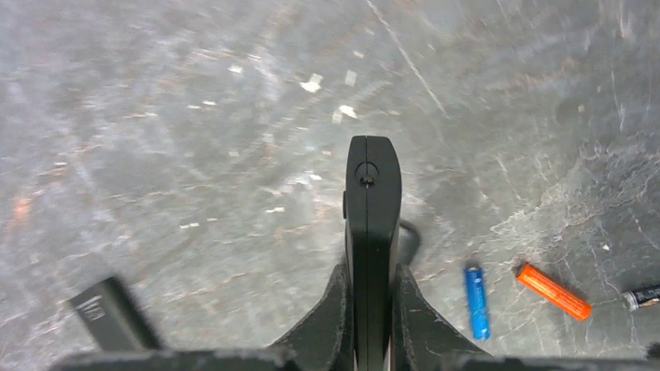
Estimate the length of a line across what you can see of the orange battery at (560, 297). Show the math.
True size ≈ 4.4 cm
Edge pixels: (520, 270), (587, 315)
Size in the image = sqrt((587 - 520)^2 + (315 - 270)^2) = 81 px
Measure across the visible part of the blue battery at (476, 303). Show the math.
True size ≈ 4.5 cm
Edge pixels: (472, 262), (481, 338)
Size in the image = sqrt((481 - 472)^2 + (338 - 262)^2) = 77 px
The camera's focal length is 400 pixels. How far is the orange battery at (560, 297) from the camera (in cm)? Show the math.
Distance from the camera = focal length * true size / size in the image = 400 * 4.4 / 81 = 21.7 cm
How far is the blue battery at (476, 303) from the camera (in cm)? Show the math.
Distance from the camera = focal length * true size / size in the image = 400 * 4.5 / 77 = 23.4 cm
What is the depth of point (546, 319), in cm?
23.3
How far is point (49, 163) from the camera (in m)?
0.268
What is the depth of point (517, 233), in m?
0.224
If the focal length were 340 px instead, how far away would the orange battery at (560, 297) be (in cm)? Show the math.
Distance from the camera = focal length * true size / size in the image = 340 * 4.4 / 81 = 18.5 cm
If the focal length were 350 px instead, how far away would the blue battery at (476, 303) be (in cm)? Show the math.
Distance from the camera = focal length * true size / size in the image = 350 * 4.5 / 77 = 20.5 cm
